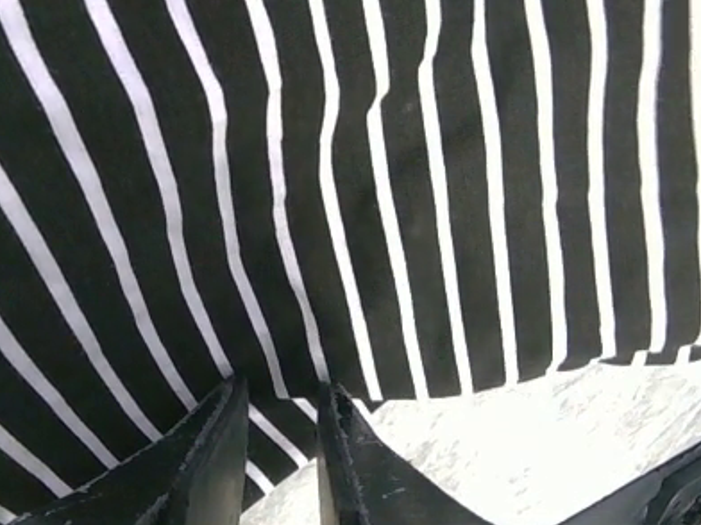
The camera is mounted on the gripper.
Tell me the distance between the camera and the spot at (489, 122). Say it as you would aloud.
Answer:
one hundred thirty-four millimetres
Of the spot at (567, 449) and the spot at (678, 415), which sits deeper in the scene?
Answer:
the spot at (678, 415)
How far away does the spot at (8, 272) sit from the point where this was shot? Say it as you would aloud.
Answer:
one hundred three millimetres
How far is the spot at (405, 113) from where the picture was taken? Say it as you would aloud.
Answer:
one hundred twenty-nine millimetres
Estimate how far the spot at (458, 65) lies from the spot at (143, 399) in the physical scene. Say it as you would aloud.
Answer:
eighty-five millimetres
Determine whether the spot at (143, 399) is positioned at a distance of less than 250 millimetres from the camera.
Answer:
yes
